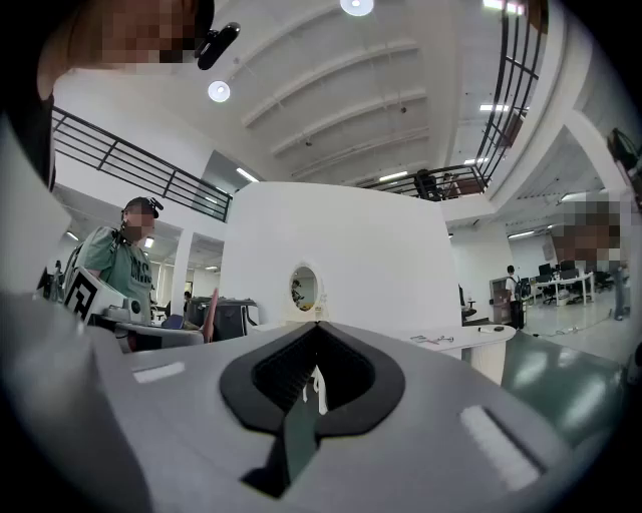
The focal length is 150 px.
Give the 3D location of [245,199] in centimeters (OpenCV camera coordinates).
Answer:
(-166.2, -118.0, 306.0)

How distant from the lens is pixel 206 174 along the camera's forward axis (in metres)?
4.554

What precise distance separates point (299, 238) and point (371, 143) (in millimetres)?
4843

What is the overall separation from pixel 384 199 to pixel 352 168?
16.626ft

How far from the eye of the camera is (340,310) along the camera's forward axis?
5.276 ft

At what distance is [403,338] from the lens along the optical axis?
1.071 metres

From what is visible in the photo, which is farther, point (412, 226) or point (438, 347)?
point (412, 226)

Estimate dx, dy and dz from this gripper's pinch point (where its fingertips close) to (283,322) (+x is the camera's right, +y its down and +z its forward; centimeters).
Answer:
(-46.7, 83.5, 171.0)

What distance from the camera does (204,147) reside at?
2.977m

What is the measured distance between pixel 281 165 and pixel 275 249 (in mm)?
5089

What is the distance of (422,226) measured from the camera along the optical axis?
1397mm

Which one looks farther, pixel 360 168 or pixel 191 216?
pixel 360 168

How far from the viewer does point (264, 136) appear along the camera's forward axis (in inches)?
171.06

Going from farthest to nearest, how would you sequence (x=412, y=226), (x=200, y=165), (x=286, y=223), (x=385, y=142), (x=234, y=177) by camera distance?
(x=234, y=177) > (x=385, y=142) > (x=200, y=165) > (x=286, y=223) > (x=412, y=226)

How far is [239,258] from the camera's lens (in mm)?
2675

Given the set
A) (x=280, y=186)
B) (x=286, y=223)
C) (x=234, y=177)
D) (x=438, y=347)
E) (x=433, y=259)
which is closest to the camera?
(x=438, y=347)

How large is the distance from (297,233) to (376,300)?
4.435 ft

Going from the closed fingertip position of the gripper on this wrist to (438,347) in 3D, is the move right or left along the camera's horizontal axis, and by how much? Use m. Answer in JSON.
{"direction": "right", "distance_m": 0.787}

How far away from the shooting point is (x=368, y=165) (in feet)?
18.264

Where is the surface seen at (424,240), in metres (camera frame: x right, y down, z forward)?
(1.062, -0.123, 1.363)

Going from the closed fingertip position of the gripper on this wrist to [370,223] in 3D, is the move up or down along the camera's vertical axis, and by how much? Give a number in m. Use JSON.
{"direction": "up", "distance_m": 0.387}

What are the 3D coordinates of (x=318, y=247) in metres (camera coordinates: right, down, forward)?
(-0.024, -0.065, 1.912)

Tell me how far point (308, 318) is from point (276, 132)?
5.656 metres

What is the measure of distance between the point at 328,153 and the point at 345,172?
122.0cm

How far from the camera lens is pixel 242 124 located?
3.806 meters

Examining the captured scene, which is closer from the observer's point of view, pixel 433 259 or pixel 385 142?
pixel 433 259

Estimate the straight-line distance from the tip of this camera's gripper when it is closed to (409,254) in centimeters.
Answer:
158.7
